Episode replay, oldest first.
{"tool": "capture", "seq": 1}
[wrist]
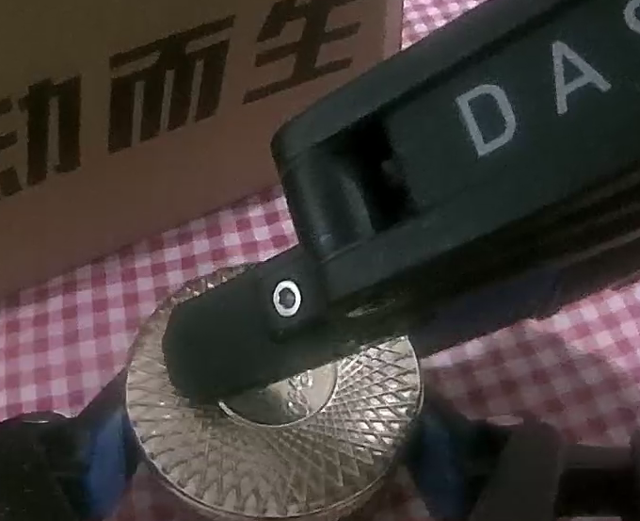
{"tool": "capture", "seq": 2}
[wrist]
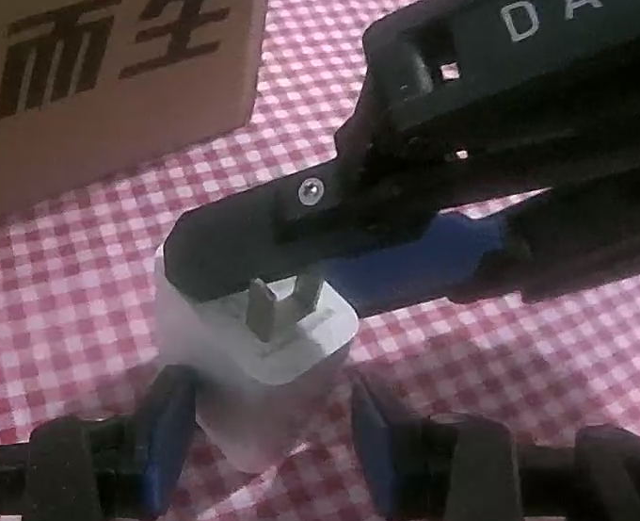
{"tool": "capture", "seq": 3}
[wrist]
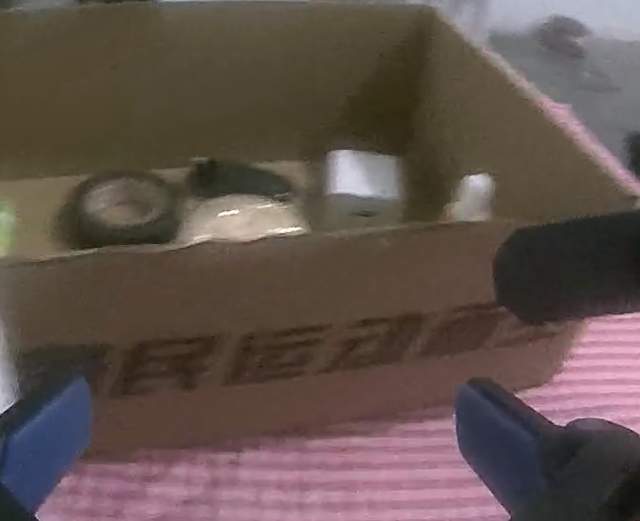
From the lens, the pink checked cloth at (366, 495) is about 0.280 m away.
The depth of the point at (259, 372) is 0.262 m.
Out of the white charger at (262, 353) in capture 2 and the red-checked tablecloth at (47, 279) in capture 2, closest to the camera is the white charger.
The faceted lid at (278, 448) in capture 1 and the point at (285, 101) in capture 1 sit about 0.108 m from each other.
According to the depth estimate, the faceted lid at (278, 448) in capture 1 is 0.116 m from the camera.
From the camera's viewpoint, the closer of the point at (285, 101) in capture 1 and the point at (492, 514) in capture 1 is the point at (492, 514) in capture 1.
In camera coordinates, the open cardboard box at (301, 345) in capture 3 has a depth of 0.259 m.
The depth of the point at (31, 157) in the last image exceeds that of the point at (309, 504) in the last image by 0.125 m.
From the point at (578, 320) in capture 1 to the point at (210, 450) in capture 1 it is 0.116 m.
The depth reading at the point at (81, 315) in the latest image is 0.217 m.
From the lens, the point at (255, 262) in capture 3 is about 0.223 m away.
